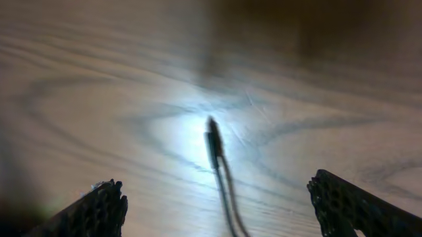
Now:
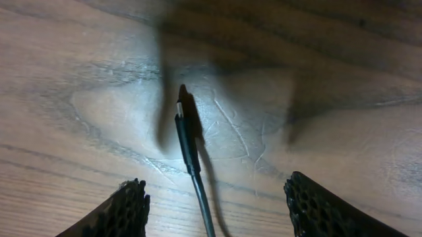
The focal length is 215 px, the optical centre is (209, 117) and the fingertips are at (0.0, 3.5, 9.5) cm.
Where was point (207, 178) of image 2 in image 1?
[225, 176]
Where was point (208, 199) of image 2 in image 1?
[226, 193]
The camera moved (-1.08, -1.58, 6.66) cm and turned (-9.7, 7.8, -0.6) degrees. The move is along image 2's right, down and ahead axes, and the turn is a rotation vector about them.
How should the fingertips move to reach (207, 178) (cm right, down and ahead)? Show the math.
Match in image 1: (225, 176)
Lens distortion: small
Without the rotation = (225, 176) rotated by (9.7, -7.8, 0.6) degrees = (195, 138)
Shift in y = 138 − 178 = -40 px
Pixels from centre = 138 − 117 = 21 px
Depth = (focal length × move down − pixels from centre × move ahead) / shift = (215 × (-1.58) − 21 × 6.66) / (-40) = (-339.7 − 139.86) / (-40) = -479.56 / (-40) = 12.0 cm
Right of the camera = (x − centre x) × depth / focal length = (207 − 209) × 12.0 / 215 = -0.1 cm
Down from the camera = (y − centre y) × depth / focal length = (178 − 117) × 12.0 / 215 = 3.4 cm
From the fingertips = (right, down, depth) − fingertips = (-0.1, 3.4, 12.0) − (0.0, 3.5, 9.5) = (-0.1, -0.1, 2.5) cm
Would closing now pinch that exact spot? no
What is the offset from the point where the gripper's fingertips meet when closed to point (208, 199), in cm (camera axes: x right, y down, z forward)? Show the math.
Match in image 1: (226, 193)
Lens distortion: small
Without the rotation = (226, 193) rotated by (9.7, -7.8, 0.6) degrees = (196, 154)
Shift in y = 154 − 199 = -45 px
Pixels from centre = 154 − 117 = 37 px
Depth = (focal length × move down − pixels from centre × move ahead) / shift = (215 × (-1.58) − 37 × 6.66) / (-45) = (-339.7 − 246.42) / (-45) = -586.12 / (-45) = 13.0 cm
Right of the camera = (x − centre x) × depth / focal length = (208 − 209) × 13.0 / 215 = -0.1 cm
Down from the camera = (y − centre y) × depth / focal length = (199 − 117) × 13.0 / 215 = 5.0 cm
From the fingertips = (right, down, depth) − fingertips = (-0.1, 5.0, 13.0) − (0.0, 3.5, 9.5) = (-0.1, 1.5, 3.5) cm
Would closing now pinch that exact spot? no
